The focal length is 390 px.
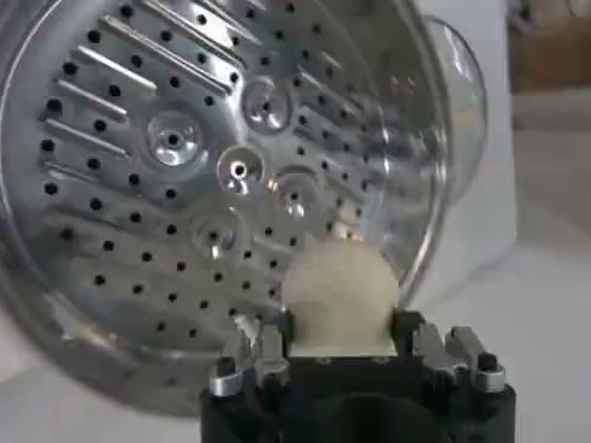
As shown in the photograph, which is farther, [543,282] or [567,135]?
[567,135]

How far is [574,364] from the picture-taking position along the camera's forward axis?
0.44 m

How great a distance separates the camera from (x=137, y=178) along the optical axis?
25.7cm

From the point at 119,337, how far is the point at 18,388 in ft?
0.61

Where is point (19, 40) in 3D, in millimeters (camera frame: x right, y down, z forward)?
(-140, -92, 210)

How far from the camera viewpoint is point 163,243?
0.27 meters

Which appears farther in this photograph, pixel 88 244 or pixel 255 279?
pixel 255 279

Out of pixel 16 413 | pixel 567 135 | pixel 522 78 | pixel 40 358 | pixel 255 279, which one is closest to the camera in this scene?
pixel 40 358

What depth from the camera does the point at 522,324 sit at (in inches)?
20.86

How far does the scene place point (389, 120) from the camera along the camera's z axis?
33.5cm

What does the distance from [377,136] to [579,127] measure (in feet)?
4.17

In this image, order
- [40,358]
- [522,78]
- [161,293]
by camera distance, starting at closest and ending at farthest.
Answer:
[40,358] < [161,293] < [522,78]

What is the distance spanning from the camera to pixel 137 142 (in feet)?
0.83

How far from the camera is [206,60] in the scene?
0.27 meters

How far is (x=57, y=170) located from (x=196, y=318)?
0.445ft

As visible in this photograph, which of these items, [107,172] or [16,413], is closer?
[107,172]

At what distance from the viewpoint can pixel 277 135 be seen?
0.990ft

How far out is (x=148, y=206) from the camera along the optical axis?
26.4cm

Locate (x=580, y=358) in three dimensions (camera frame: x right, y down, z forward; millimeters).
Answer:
(345, 165, 443)

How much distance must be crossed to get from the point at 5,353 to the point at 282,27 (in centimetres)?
26.1

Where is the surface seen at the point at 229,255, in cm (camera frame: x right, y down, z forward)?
(-4.9, 2.6, 30.0)

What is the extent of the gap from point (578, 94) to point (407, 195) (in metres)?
1.25

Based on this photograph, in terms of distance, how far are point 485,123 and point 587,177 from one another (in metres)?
0.55
